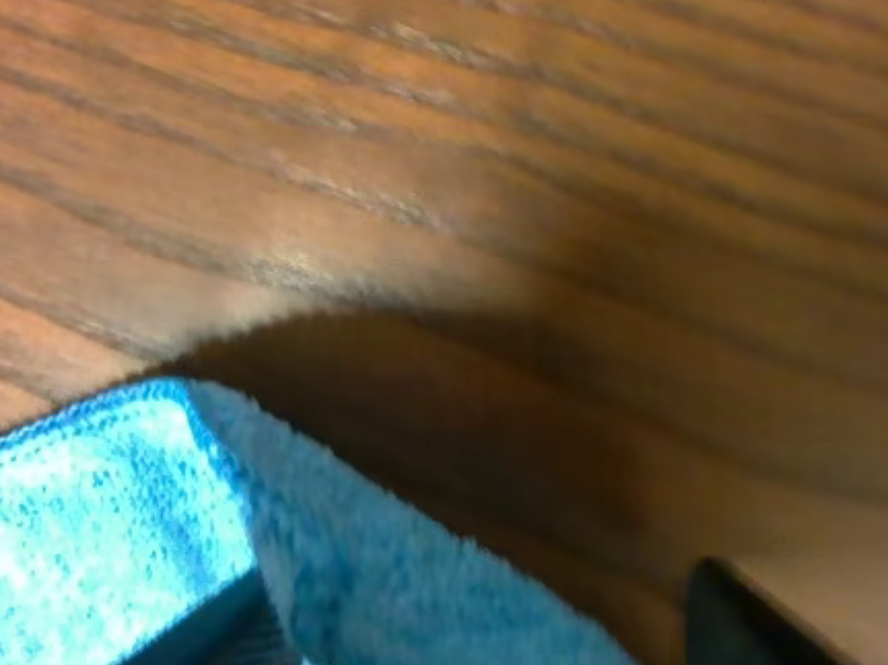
Checking: how far is the blue cloth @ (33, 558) from my camera right now? Give it in centimetres.
Answer:
The blue cloth is at a depth of 11.4 cm.
Is the blue cloth left or right of the robot hand?
Answer:
The blue cloth is positioned to the gripper's left.
